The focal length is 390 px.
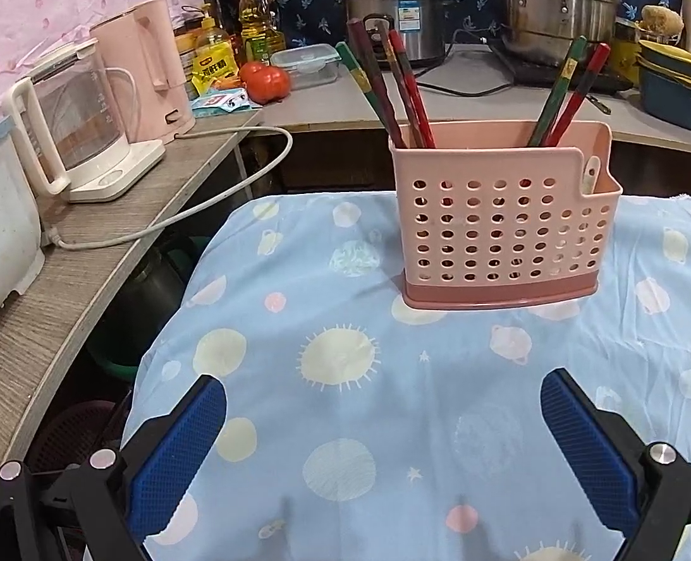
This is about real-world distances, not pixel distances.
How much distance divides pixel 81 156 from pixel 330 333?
433 millimetres

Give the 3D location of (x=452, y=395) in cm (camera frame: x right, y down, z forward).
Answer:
(7.7, 8.5, 26.8)

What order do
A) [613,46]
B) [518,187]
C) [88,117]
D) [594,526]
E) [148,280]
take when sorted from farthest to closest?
[613,46] > [148,280] > [88,117] > [518,187] > [594,526]

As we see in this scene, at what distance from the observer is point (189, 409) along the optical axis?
0.09 meters

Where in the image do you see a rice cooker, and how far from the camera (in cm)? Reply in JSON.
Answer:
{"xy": [394, 11], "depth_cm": 69.0}

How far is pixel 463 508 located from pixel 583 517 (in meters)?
0.08

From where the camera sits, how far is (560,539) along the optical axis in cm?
17.5

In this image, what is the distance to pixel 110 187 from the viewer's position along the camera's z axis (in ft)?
1.42

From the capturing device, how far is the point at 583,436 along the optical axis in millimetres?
77

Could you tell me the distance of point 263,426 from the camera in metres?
0.27

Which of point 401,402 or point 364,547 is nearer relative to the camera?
point 364,547

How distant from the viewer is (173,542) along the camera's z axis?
205 mm

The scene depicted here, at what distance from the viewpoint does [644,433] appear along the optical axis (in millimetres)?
206

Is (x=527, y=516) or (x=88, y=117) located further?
(x=88, y=117)

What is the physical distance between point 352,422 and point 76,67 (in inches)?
21.15

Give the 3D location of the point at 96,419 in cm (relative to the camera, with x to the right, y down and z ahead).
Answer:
(-40.8, 22.8, 50.9)

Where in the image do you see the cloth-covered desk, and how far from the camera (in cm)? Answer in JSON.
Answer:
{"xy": [380, 355], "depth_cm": 30.3}

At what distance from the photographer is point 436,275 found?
1.032 ft

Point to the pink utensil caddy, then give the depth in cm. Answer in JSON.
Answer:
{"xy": [507, 223], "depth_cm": 26.9}

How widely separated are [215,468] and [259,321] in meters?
0.14
